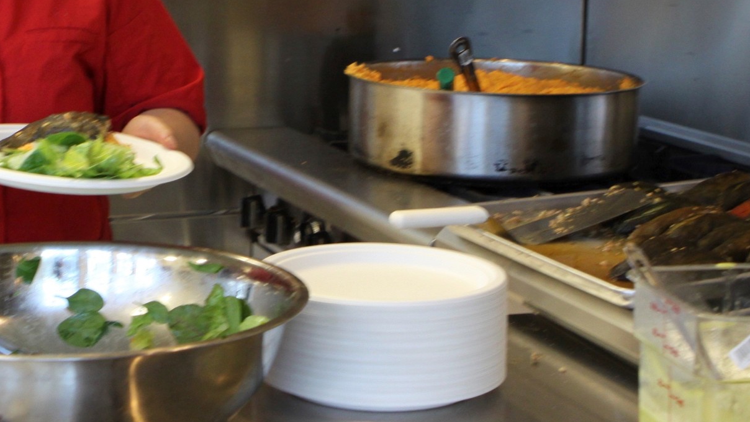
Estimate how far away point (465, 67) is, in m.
2.393
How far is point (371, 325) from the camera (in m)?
1.387
